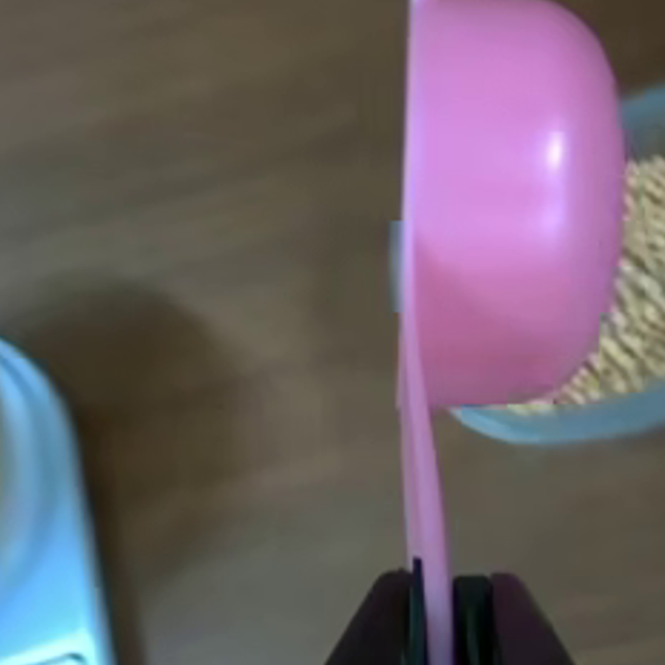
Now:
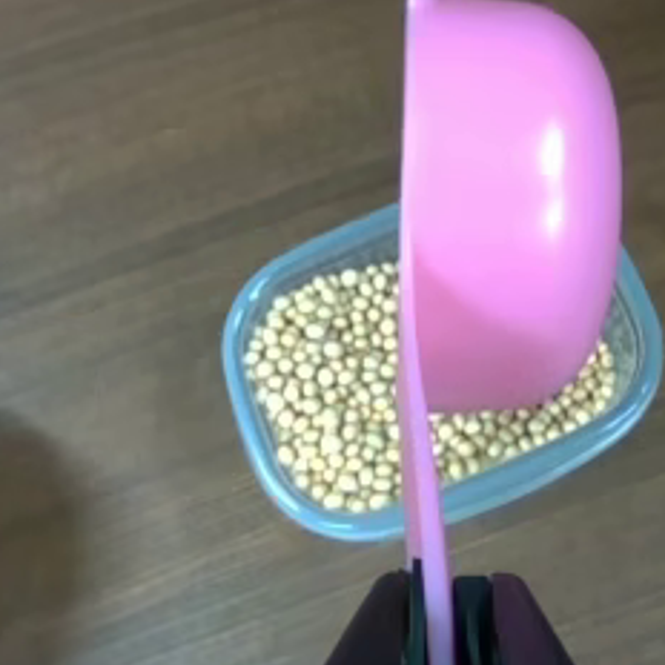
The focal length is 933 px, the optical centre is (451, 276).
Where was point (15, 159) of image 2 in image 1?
[184, 46]
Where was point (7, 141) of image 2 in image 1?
[176, 29]
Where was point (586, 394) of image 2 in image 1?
out of view
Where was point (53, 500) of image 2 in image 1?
[207, 379]
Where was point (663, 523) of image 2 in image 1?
out of view
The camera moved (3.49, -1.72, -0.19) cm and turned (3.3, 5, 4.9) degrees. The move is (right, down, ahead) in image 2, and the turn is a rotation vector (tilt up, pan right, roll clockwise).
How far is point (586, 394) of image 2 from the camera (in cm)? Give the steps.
Match in image 1: out of view, so can't triangulate
Estimated depth ≈ 37.9 cm
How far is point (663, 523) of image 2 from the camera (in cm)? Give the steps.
Match in image 1: out of view, so can't triangulate
Estimated depth ≈ 39.4 cm
